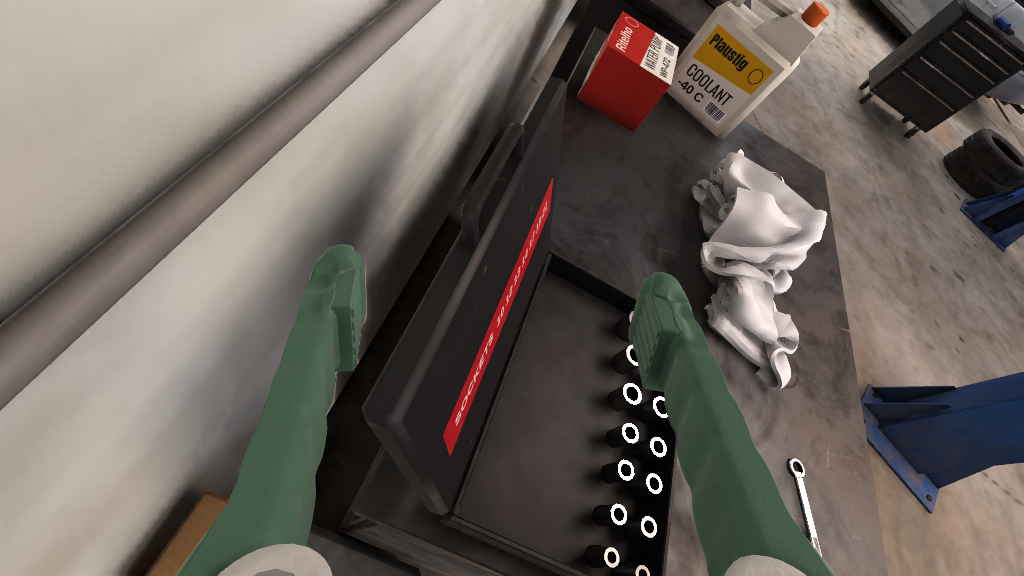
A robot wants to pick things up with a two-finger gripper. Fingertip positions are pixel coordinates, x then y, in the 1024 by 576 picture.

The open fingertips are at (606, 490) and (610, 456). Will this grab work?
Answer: Yes

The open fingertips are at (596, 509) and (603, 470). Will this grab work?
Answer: No

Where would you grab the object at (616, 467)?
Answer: [[605, 455], [616, 493]]

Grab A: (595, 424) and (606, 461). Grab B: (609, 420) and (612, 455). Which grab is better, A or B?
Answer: B

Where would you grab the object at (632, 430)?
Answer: [[609, 420], [622, 455]]

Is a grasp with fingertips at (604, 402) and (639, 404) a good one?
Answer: No

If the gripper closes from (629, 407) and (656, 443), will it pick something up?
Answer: No

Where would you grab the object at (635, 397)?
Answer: [[609, 383], [626, 417]]

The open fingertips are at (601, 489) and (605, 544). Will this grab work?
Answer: Yes

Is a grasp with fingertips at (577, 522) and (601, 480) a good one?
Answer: No

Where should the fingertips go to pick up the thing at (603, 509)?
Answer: [[599, 495], [606, 536]]

